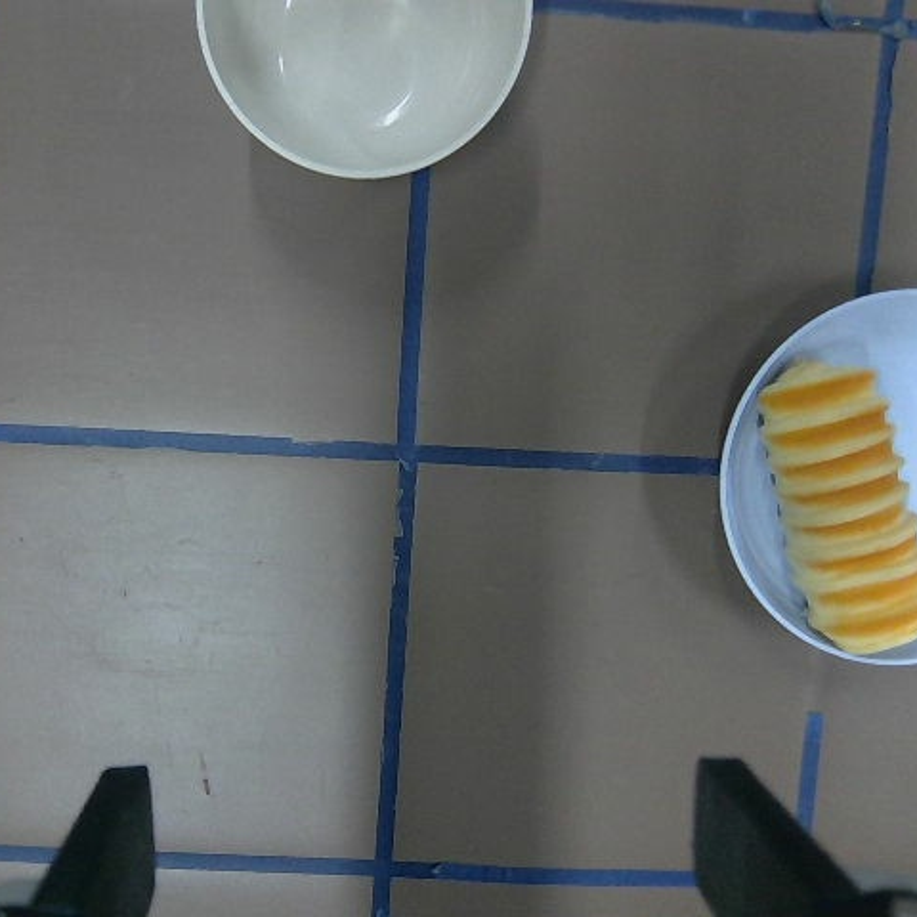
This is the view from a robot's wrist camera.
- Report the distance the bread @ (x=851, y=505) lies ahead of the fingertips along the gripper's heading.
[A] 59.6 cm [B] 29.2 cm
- [B] 29.2 cm
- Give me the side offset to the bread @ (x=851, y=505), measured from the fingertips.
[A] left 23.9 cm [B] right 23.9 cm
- [B] right 23.9 cm
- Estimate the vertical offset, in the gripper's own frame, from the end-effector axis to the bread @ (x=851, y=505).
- up 0.3 cm
